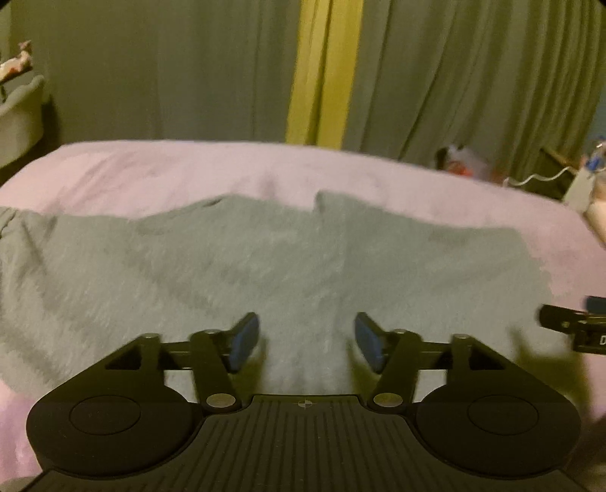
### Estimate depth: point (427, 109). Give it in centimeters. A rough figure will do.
Roughly 97 centimeters.

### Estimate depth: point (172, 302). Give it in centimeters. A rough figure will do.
Roughly 19 centimeters.

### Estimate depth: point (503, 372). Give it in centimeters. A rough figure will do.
Roughly 6 centimeters.

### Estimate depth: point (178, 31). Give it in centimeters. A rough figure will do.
Roughly 73 centimeters.

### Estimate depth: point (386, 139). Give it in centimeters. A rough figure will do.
Roughly 106 centimeters.

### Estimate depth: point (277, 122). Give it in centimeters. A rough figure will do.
Roughly 101 centimeters.

